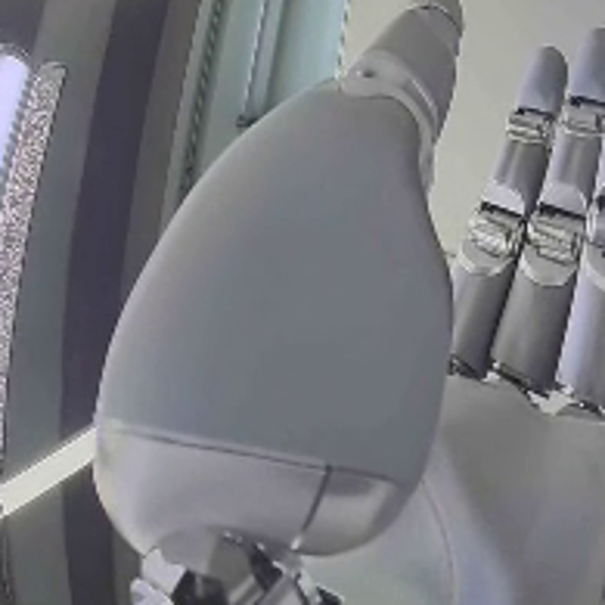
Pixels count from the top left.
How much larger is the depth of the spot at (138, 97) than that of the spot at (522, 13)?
1.17 m.
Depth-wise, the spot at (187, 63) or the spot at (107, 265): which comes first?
The spot at (187, 63).
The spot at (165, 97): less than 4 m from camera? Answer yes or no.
Yes.
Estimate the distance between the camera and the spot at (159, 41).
1.91 m.
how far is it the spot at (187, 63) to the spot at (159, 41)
0.32 m.
